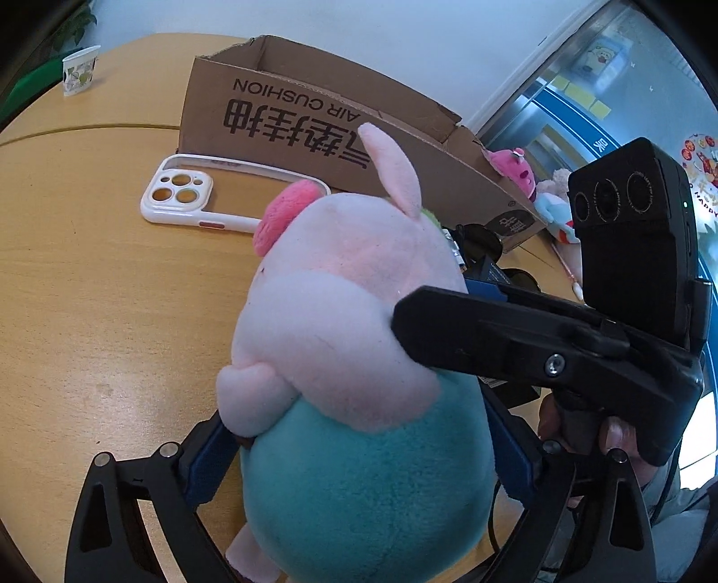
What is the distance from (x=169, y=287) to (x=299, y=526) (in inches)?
5.36

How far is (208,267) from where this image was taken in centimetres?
14.7

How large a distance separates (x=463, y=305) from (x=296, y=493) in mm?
69

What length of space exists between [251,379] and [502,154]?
73.8 cm

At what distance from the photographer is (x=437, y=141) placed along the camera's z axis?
505 millimetres

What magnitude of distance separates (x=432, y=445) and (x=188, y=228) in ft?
0.591

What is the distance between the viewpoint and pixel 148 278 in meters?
0.125

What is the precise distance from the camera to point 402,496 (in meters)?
0.063

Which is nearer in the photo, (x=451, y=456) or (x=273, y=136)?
(x=451, y=456)

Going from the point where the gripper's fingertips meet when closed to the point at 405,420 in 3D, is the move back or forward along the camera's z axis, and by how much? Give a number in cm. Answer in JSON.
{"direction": "back", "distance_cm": 6.1}

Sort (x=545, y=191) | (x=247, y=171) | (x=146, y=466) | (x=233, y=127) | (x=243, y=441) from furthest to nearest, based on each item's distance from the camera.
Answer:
(x=545, y=191)
(x=247, y=171)
(x=233, y=127)
(x=243, y=441)
(x=146, y=466)

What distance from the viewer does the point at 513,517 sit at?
0.163 meters

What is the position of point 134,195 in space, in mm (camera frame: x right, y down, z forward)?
(-162, -84, 137)

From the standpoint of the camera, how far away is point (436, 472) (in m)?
0.066

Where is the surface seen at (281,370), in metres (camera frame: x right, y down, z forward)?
(-0.021, 0.016, 0.072)

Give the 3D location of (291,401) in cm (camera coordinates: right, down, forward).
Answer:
(-1.9, 2.5, 7.4)

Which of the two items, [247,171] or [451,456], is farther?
[247,171]

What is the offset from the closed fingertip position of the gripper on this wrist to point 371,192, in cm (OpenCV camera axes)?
(1.2, -14.7, 11.2)

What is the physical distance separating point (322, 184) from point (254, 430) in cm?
20.4

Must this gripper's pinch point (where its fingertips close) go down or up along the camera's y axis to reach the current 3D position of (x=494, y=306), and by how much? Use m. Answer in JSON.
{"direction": "up", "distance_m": 0.036}

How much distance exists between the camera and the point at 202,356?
0.125 metres

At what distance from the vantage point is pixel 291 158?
196 millimetres

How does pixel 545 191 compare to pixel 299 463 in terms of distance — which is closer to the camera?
pixel 299 463

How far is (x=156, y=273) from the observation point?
0.128 m

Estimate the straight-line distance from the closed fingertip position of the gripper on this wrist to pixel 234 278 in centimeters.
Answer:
9.5

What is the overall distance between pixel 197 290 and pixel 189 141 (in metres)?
0.130

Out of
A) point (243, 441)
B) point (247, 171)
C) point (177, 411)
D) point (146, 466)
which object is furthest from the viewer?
point (247, 171)
